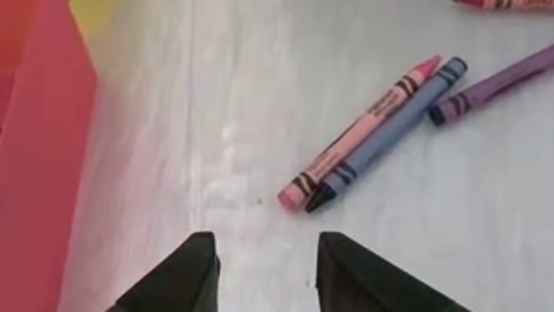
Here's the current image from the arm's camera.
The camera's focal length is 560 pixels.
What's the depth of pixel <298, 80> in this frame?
10.2 inches
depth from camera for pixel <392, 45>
10.4 inches
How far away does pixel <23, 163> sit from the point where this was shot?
7.4 inches
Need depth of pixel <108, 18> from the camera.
11.7 inches
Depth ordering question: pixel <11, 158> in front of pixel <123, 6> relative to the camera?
yes
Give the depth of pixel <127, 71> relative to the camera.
10.9 inches
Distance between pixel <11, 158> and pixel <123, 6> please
5.7 inches
